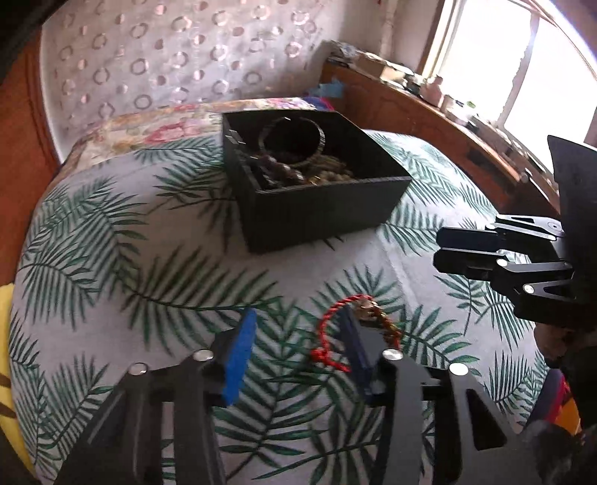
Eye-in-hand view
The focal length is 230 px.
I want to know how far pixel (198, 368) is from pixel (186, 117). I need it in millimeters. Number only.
1198

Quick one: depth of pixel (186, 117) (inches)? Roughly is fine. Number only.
35

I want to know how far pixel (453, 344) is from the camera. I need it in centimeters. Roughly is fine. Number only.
14

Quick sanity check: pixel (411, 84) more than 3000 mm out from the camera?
No.

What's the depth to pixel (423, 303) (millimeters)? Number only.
161

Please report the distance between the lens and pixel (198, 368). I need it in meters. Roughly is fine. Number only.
0.07

